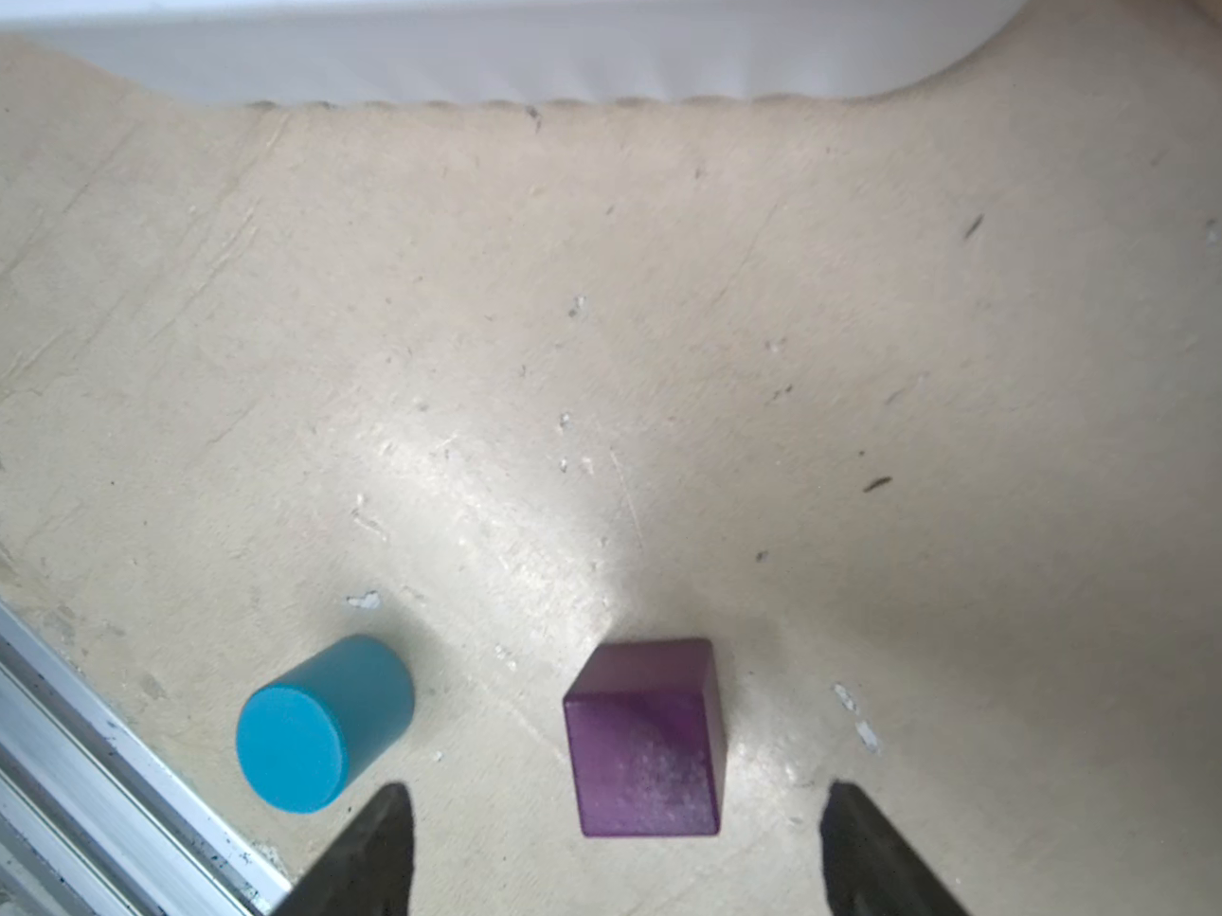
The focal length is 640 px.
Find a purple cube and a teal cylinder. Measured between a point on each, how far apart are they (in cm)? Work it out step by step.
Purple cube: at (645, 721), depth: about 13.0 cm
Teal cylinder: at (317, 721), depth: about 14.6 cm
Difference across the image: about 7.5 cm
Depth difference = 14.6 - 13.0 = 1.6 cm
Total distance = sqrt(difference across the image^2 + depth difference^2) = sqrt(7.5^2 + 1.6^2) = 7.7 cm
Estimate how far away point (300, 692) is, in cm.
14.7
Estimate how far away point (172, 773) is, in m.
0.198
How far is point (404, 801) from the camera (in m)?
0.098
